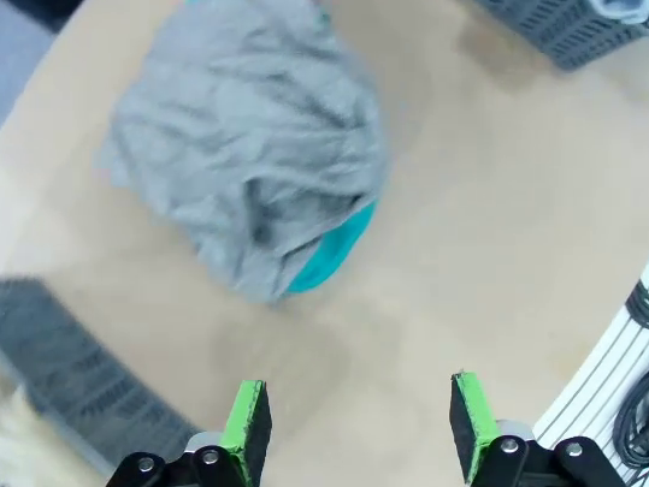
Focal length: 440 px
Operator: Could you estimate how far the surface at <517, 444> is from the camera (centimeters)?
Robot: It's 8.8 cm away.
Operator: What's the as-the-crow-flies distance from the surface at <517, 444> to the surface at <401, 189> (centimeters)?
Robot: About 26.9 cm apart.
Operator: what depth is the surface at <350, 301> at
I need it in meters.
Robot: Around 0.349 m.
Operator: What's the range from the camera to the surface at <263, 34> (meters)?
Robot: Maybe 0.277 m.
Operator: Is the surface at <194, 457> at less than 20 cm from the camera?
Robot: Yep
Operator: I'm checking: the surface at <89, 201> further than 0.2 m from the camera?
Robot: Yep
